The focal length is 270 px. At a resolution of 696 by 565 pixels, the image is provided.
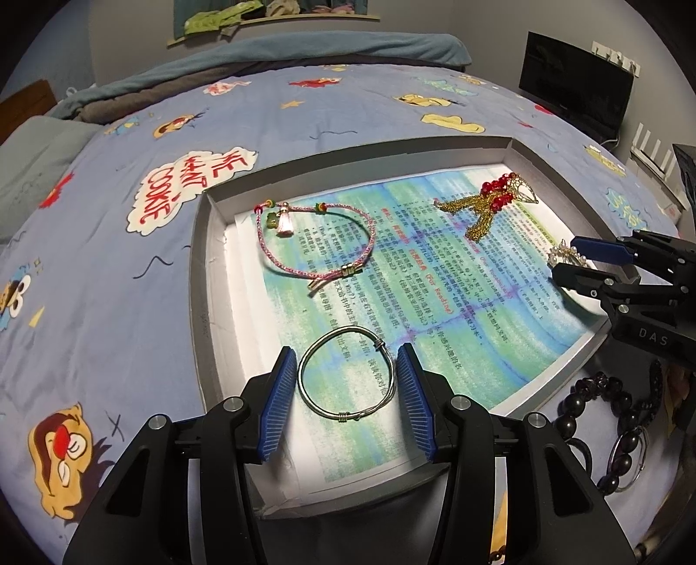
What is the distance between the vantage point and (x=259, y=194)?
0.179m

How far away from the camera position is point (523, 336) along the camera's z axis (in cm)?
12.8

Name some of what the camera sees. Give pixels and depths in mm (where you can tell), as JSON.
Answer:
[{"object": "silver bangle", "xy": [346, 378]}, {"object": "pink cord bracelet", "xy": [317, 243]}, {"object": "shallow grey box", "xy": [204, 278], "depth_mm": 131}, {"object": "black monitor", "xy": [574, 95]}]

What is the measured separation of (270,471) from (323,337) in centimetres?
7.0

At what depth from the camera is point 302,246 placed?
6.68 inches

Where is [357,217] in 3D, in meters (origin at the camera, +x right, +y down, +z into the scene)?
(0.007, -0.050, 0.185)

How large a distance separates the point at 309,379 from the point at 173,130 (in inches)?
20.54

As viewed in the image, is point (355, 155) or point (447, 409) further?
point (355, 155)

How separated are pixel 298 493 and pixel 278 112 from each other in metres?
0.468

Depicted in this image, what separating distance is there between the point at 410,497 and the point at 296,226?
173mm

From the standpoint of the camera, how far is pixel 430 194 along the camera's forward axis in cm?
20.1

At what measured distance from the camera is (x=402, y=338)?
131mm

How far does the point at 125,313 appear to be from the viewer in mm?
137

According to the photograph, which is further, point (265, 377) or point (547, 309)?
point (547, 309)

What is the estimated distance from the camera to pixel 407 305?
14.2 cm

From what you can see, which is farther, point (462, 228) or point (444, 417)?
point (462, 228)

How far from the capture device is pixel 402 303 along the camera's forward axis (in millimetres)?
143

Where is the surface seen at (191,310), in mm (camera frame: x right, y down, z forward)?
(-71, 11, 107)
